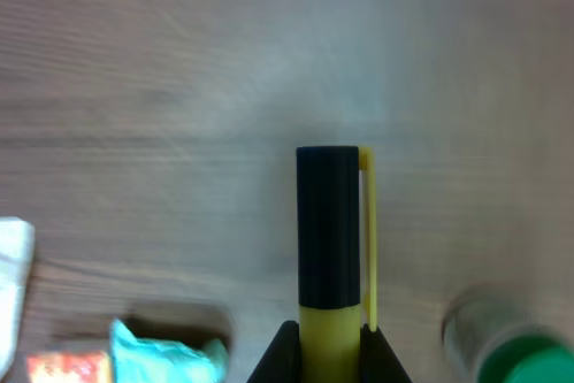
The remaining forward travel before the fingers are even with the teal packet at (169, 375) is one hundred four millimetres.
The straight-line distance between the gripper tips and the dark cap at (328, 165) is forty-seven millimetres.
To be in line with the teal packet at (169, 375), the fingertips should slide one hundred eleven millimetres left.
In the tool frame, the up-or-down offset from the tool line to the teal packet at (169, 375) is one hundred thirty-three millimetres down.
